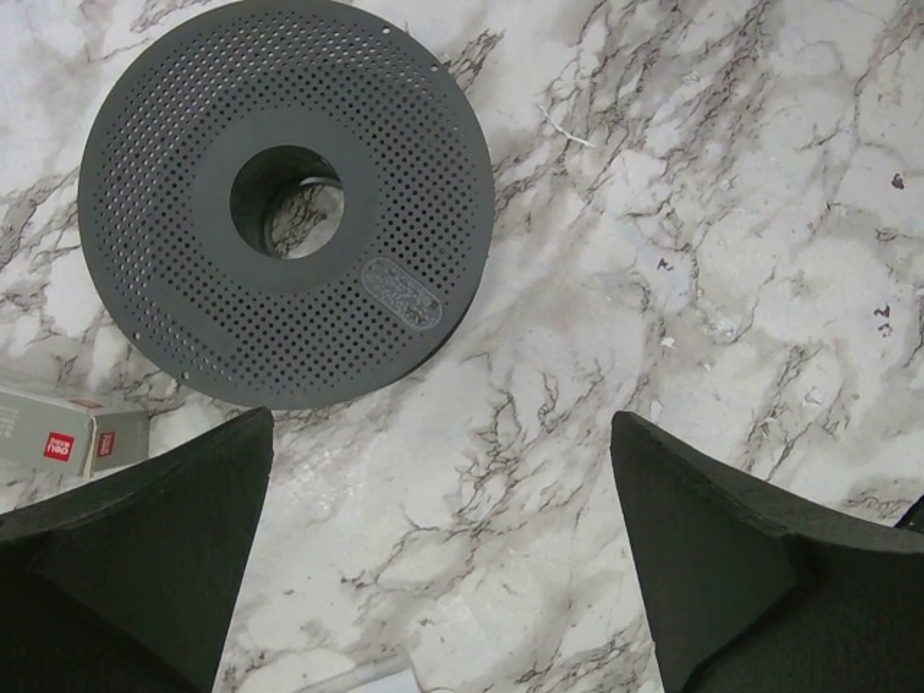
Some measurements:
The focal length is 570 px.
Q1. If the photo were rotated a quarter turn counterclockwise, would the black perforated spool end up nearer the top or bottom?
A1. Bottom

Q2. Is the right half of the image free of the black perforated spool?
A2. Yes

